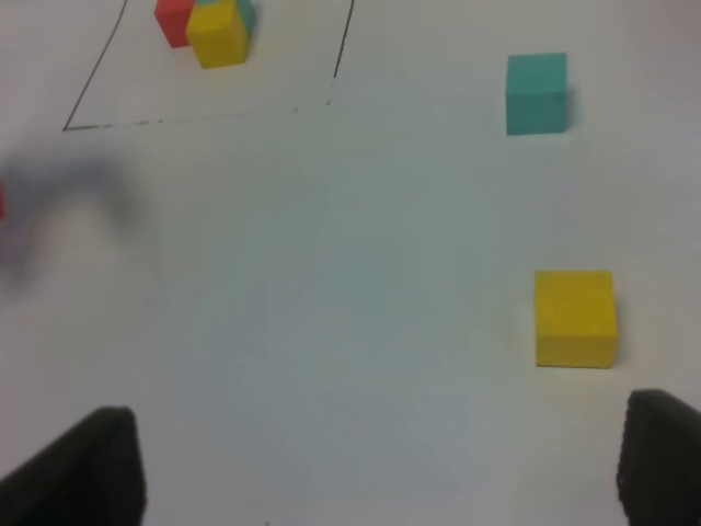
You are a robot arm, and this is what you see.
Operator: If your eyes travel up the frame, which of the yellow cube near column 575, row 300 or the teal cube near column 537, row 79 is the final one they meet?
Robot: the teal cube
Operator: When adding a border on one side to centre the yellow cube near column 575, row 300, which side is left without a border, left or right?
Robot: left
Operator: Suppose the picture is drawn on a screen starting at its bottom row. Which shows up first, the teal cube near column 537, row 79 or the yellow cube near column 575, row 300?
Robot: the yellow cube
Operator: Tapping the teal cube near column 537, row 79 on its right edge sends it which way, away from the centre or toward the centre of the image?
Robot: toward the centre
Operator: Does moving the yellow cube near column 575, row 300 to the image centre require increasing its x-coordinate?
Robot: no
